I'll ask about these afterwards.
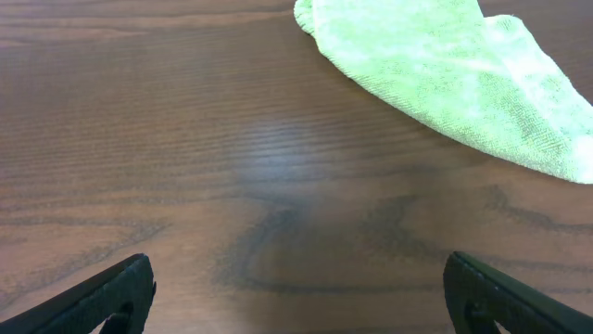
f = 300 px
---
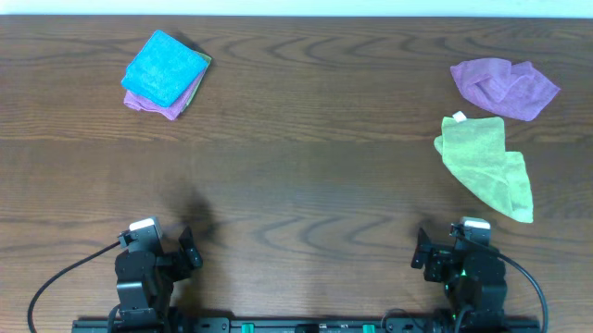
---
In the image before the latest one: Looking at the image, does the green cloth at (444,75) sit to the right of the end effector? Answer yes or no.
Yes.

